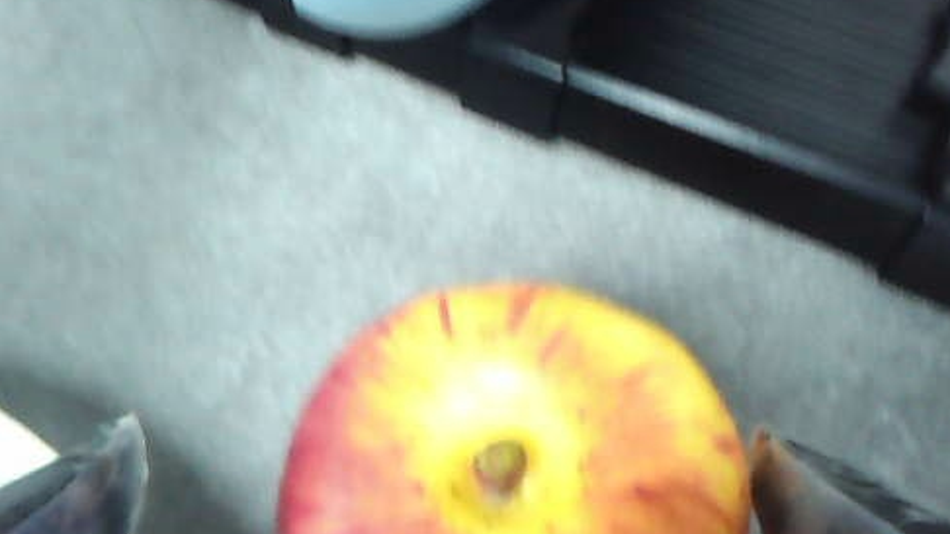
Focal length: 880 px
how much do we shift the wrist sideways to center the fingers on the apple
Right 0.8 cm.

